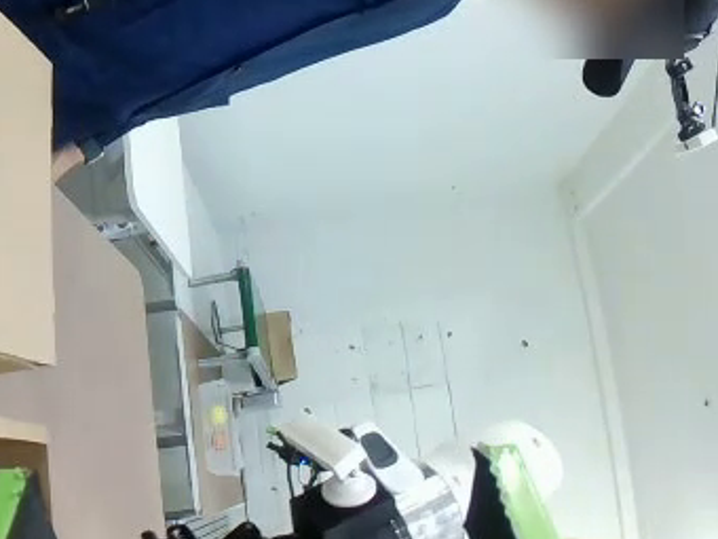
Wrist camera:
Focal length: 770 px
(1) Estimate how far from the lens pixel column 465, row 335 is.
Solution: Somewhere near 387 cm.
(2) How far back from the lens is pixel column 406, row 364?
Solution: Around 381 cm.
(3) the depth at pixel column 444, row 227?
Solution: Somewhere near 398 cm.
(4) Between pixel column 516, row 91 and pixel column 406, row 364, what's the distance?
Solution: About 144 cm.
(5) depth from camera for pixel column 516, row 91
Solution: It's 320 cm away.
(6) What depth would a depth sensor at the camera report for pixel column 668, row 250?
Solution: Maybe 316 cm.
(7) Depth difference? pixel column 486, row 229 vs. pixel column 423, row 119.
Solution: I'd say 69 cm.
